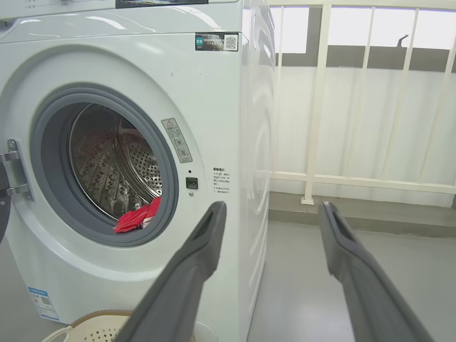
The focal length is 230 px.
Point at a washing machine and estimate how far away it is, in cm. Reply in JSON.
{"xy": [118, 93], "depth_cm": 40.7}
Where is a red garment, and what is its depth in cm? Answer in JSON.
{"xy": [130, 221], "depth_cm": 55.2}
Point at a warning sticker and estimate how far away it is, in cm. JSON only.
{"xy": [175, 134], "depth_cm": 41.6}
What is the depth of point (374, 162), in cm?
129.8
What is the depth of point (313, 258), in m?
0.969
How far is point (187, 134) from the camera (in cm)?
41.0
